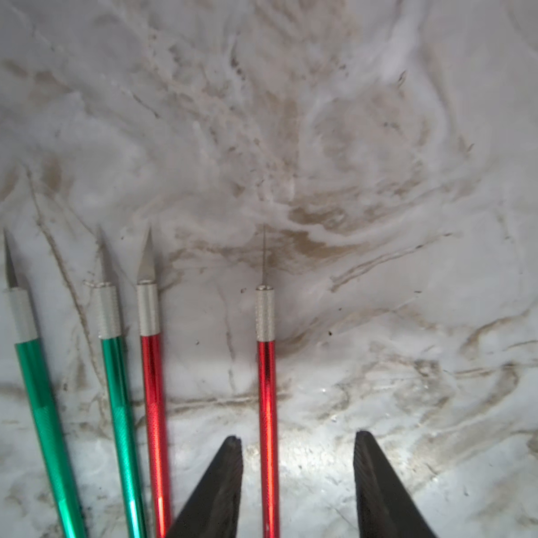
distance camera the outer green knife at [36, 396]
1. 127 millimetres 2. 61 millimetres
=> 1.
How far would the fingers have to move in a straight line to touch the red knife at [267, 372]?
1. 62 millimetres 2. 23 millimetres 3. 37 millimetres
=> 3.
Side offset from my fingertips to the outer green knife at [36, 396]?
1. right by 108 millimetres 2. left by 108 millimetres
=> 2.
